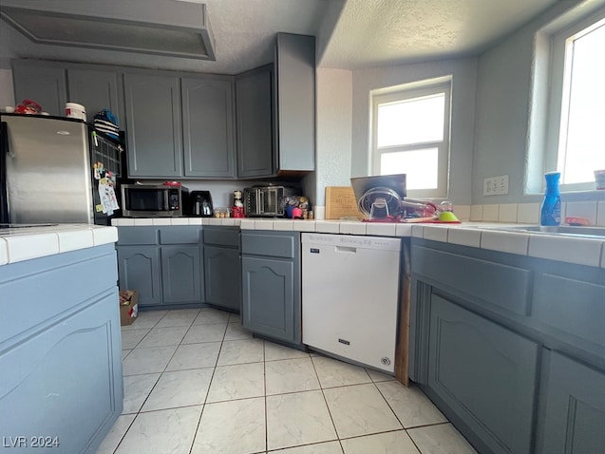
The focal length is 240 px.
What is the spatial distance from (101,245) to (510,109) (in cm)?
221

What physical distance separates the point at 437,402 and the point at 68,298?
1.51 metres

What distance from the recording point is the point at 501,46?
147 cm

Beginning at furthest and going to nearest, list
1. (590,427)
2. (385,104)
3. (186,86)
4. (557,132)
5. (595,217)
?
1. (186,86)
2. (385,104)
3. (557,132)
4. (595,217)
5. (590,427)

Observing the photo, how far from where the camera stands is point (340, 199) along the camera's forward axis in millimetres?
1925

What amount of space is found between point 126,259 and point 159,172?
2.98 ft

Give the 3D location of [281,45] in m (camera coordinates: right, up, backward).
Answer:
(-0.16, 1.41, -1.83)

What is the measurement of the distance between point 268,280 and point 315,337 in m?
0.46

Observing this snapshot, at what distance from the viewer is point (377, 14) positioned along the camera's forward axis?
1.28 m

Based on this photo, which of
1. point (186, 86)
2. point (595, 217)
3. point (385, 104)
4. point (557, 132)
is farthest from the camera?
point (186, 86)

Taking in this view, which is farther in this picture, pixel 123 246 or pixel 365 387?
pixel 123 246

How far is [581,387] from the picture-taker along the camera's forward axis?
0.54 metres

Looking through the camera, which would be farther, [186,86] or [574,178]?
[186,86]

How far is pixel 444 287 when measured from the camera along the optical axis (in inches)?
37.7

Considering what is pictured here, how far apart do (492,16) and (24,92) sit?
11.9ft

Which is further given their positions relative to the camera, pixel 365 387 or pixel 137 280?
pixel 137 280

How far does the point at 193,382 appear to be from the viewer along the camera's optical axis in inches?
49.9

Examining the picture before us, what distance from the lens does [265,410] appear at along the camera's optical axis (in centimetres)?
108

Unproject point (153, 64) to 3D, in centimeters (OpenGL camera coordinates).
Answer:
(-142, 155, -225)

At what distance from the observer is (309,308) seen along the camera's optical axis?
1.45 m

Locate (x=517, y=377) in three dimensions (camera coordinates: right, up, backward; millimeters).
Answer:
(629, -441, -688)

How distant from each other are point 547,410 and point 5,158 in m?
3.08

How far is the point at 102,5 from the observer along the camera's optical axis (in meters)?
1.52
